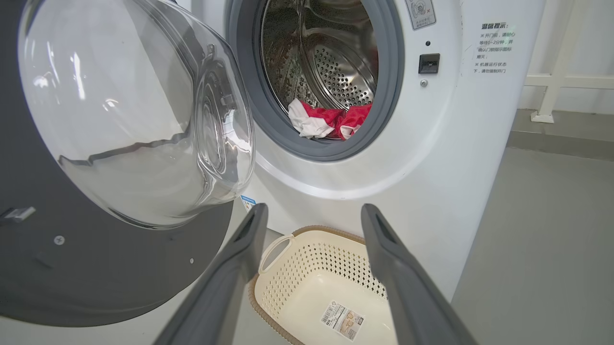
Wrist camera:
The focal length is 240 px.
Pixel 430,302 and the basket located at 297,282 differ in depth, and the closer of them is pixel 430,302.
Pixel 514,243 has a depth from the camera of 59.4 centimeters.
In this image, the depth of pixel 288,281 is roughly 57.2 centimeters.
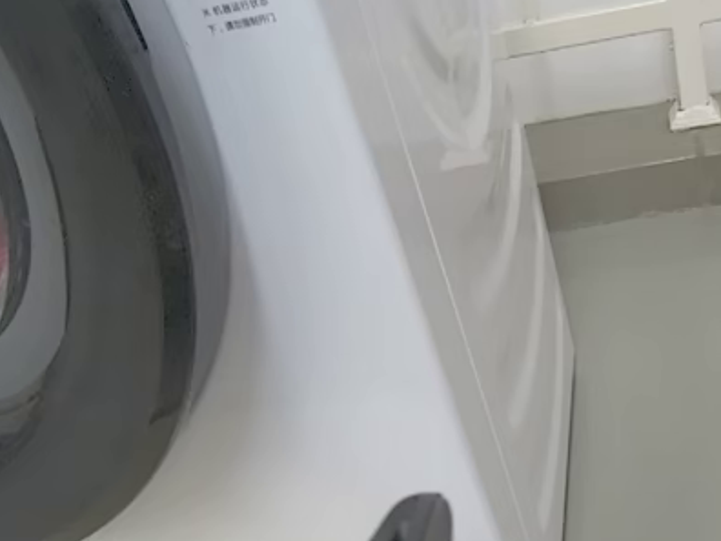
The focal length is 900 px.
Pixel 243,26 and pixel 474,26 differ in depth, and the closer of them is pixel 243,26.
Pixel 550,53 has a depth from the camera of 142.7 centimeters.
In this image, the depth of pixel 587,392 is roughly 93.3 centimeters.
